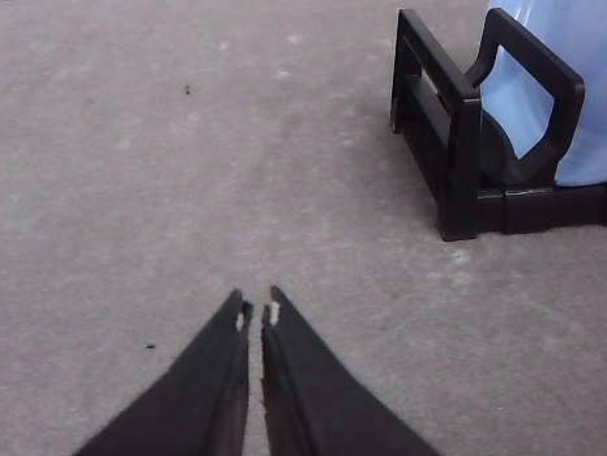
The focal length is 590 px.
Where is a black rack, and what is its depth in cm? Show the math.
Position in the image: (483, 187)
Opposite edges: (511, 19), (531, 231)
Span in pixels = √((531 - 511)² + (231 - 19)²) = 213 px
Real span ≈ 11.6 cm
Distance from the camera = focal length × real span / span in pixels = 590 × 11.6 / 213 = 32.1 cm
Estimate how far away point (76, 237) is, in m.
0.328
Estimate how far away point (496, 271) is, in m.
0.282
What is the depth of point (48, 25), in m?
0.620
